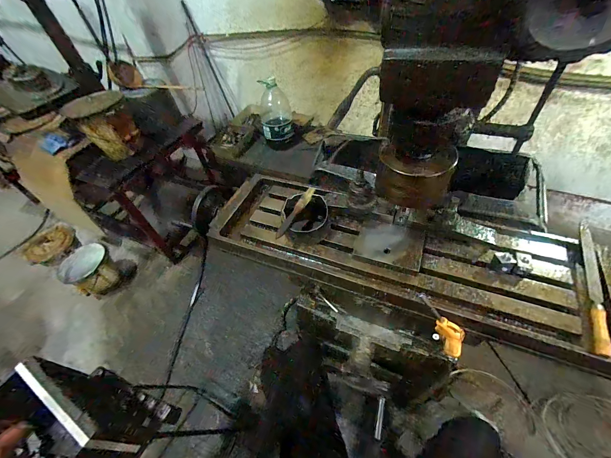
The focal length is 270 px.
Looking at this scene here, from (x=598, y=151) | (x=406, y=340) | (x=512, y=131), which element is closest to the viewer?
(x=512, y=131)

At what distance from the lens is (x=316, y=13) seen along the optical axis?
57.77 inches

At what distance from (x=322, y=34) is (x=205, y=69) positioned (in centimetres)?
88.0

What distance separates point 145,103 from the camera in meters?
1.304

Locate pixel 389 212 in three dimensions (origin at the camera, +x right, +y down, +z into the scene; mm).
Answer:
(179, -35, 568)

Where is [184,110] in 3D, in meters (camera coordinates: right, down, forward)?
(-0.896, -0.878, 1.969)

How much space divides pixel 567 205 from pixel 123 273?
2.549 metres

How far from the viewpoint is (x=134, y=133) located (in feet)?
4.297

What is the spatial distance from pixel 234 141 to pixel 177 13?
0.903 meters

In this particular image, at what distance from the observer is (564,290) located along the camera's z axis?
0.461m

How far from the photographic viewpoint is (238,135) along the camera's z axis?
1678 millimetres

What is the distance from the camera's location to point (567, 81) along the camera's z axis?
1.160m

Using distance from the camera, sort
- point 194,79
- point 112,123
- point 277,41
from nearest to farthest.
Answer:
point 112,123
point 277,41
point 194,79

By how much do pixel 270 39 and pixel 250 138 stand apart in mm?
652

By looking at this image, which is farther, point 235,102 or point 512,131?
point 235,102

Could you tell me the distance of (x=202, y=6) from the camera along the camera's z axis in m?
1.672

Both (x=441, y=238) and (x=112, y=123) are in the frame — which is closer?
(x=441, y=238)

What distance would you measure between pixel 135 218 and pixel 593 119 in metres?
2.411

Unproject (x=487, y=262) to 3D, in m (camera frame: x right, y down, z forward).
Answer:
(0.347, 0.065, 0.508)

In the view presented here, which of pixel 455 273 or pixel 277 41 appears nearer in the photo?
pixel 455 273

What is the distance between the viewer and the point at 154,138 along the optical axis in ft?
4.734

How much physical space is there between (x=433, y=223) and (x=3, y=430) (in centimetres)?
80.9

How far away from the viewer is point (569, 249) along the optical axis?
54.3cm
